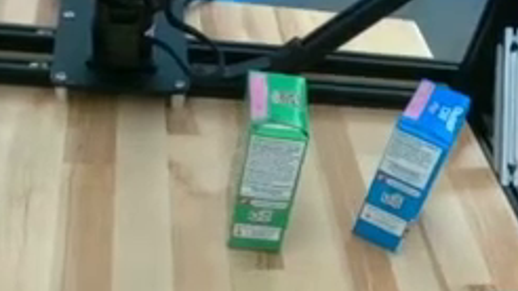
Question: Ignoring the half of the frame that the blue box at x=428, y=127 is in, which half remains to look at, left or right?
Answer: left

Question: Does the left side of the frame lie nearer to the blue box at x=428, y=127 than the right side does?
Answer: no

